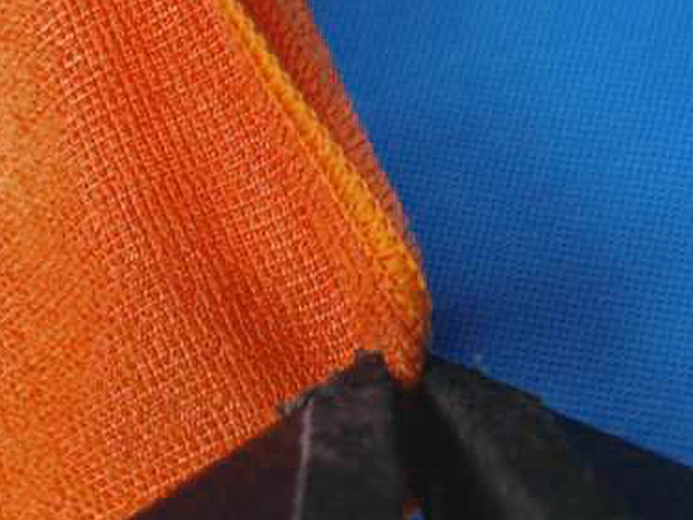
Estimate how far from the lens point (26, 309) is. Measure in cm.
17.8 cm
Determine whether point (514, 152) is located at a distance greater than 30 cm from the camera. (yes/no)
no
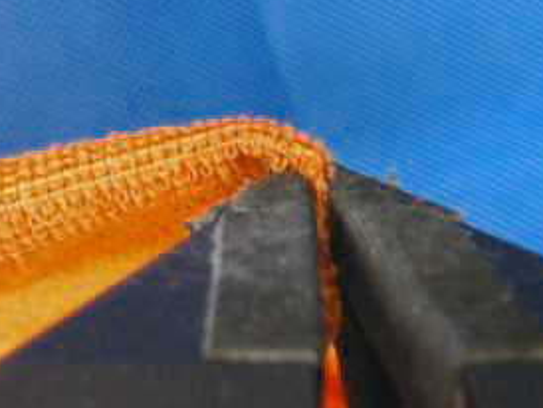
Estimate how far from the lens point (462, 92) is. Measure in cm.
25.2 cm
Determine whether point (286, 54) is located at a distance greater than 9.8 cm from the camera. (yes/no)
yes
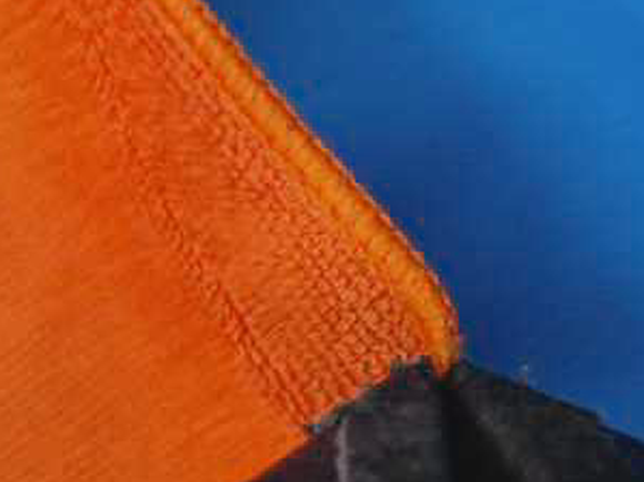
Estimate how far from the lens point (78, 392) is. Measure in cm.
19.3 cm
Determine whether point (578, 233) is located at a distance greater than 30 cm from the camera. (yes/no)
no
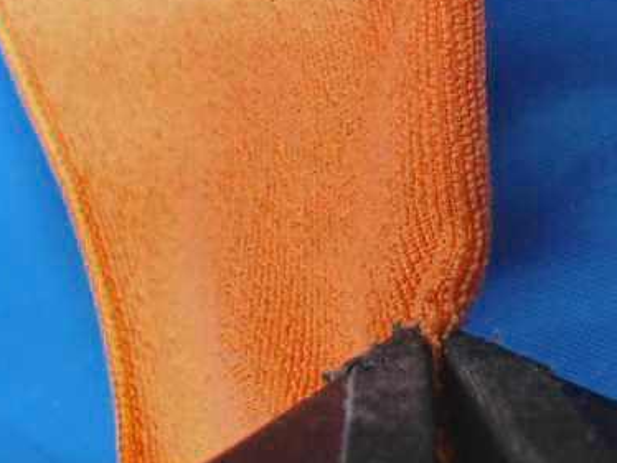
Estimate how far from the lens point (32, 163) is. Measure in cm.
28.5 cm
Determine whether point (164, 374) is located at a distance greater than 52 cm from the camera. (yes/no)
no
